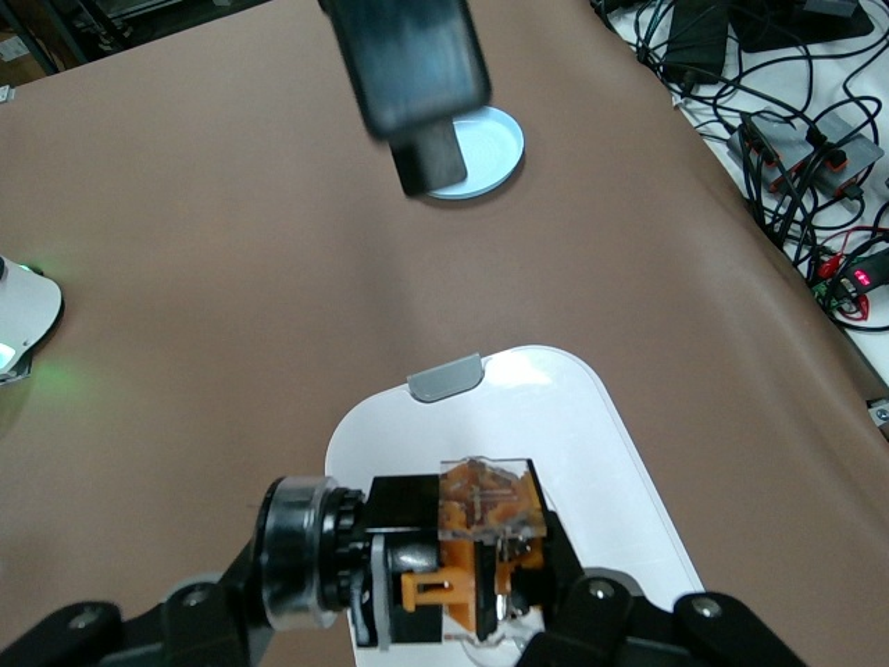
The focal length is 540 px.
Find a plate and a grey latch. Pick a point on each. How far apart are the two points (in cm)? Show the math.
Plate: pixel (489, 132), depth ≈ 80.9 cm
Grey latch: pixel (446, 381), depth ≈ 45.4 cm
Difference across the image ≈ 35.1 cm
Depth difference = 80.9 - 45.4 = 35.5 cm
Distance = √(difference across the image² + depth difference²) = √(35.1² + 35.5²) = 49.9 cm
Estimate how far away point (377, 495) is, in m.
0.13
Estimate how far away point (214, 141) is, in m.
0.92
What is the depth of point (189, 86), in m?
1.01
